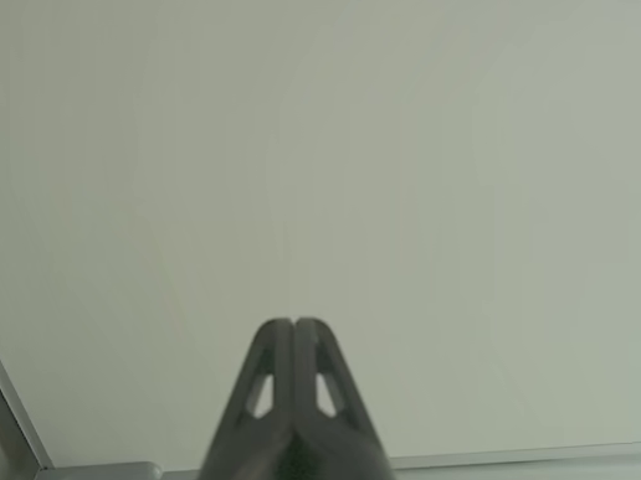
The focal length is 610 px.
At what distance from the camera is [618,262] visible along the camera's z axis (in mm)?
720

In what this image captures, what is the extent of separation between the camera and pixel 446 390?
81.5 cm

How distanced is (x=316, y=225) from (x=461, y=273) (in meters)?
0.186

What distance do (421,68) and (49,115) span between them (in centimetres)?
38.3

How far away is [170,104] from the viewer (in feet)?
2.064

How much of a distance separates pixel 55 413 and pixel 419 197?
58.8 cm

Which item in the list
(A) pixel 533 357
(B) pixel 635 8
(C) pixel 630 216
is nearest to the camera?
(B) pixel 635 8

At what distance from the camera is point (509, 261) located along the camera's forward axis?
28.35 inches

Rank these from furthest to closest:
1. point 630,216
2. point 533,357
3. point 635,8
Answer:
point 533,357 > point 630,216 > point 635,8

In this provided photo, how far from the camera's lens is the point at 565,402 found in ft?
2.709

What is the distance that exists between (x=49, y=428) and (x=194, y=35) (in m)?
0.595

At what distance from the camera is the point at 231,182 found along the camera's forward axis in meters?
0.671

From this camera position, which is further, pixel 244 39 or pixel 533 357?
pixel 533 357

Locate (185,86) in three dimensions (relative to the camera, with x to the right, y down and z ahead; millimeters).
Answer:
(-135, -154, 621)

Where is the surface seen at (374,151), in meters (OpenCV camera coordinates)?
(0.058, -0.093, 0.655)

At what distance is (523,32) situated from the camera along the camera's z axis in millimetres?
601

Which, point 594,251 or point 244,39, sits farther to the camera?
point 594,251

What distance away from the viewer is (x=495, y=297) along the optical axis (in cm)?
74.4

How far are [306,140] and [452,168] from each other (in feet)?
0.528

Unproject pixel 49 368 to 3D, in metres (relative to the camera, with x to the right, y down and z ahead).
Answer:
(-0.363, 0.173, 0.792)

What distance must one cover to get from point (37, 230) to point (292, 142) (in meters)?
0.313

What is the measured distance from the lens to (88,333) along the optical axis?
2.508 feet

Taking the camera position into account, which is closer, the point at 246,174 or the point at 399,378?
the point at 246,174
